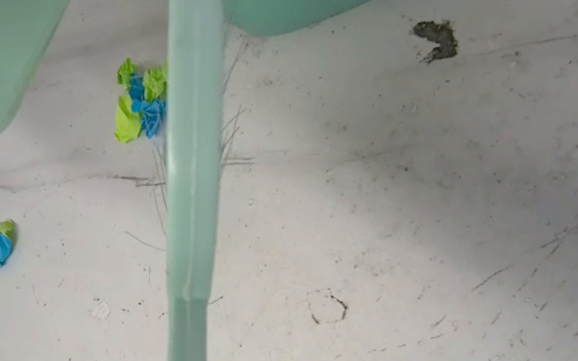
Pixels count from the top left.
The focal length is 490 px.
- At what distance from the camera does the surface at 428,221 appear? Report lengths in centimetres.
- 30.2 centimetres
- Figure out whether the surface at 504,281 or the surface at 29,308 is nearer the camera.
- The surface at 504,281
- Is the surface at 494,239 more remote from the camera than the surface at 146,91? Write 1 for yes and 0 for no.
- 0
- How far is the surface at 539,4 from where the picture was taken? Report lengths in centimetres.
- 33.4 centimetres
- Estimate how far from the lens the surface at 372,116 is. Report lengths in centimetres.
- 33.5 centimetres
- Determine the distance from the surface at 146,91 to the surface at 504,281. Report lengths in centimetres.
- 26.7 centimetres
